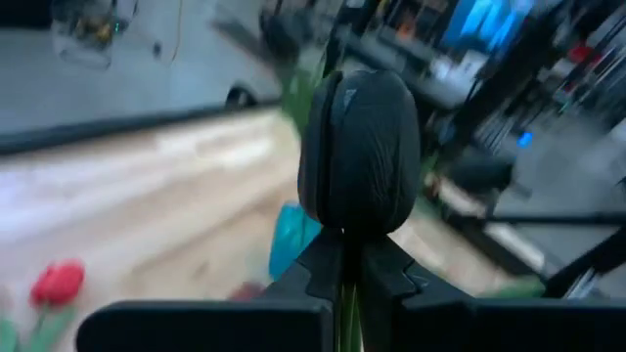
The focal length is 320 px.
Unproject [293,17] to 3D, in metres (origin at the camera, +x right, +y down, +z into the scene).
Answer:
(-0.021, -0.154, 0.299)

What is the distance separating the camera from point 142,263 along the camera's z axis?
38.2 cm

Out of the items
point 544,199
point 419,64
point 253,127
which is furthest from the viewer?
point 544,199

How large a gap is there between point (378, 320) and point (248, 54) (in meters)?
3.576

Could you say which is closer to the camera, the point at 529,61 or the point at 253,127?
the point at 529,61

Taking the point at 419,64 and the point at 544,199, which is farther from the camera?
the point at 544,199

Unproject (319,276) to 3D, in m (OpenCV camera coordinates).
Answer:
(0.001, 0.021, 0.067)

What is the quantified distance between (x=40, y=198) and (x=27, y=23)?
8.265 feet

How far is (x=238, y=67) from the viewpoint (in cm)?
296.0

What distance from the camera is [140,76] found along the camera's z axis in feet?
7.272

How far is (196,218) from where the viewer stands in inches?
18.21

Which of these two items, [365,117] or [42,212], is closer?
[365,117]

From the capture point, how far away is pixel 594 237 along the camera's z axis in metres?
0.567

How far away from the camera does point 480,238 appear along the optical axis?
69.9 cm

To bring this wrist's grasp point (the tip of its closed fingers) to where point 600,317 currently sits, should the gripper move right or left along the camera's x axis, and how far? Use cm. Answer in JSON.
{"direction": "right", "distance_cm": 2.2}

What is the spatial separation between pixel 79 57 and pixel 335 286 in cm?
272.1

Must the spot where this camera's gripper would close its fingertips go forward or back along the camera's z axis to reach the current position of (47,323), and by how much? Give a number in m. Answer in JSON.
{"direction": "forward", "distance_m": 0.190}

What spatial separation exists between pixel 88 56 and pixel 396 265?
274.9 cm

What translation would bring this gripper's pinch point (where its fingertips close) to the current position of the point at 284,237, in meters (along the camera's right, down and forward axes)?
(-0.049, 0.053, 0.284)

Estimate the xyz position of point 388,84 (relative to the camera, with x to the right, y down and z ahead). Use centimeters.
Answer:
(2.2, -2.8, 9.5)

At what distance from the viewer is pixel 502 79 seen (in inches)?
22.85

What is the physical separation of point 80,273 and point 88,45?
2579 mm

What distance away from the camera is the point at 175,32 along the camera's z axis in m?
2.968

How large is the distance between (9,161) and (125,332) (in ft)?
1.753

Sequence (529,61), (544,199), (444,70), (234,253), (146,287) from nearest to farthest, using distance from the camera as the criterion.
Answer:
(146,287) < (234,253) < (529,61) < (444,70) < (544,199)

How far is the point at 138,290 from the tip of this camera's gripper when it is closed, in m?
0.343

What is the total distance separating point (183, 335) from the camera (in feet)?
0.118
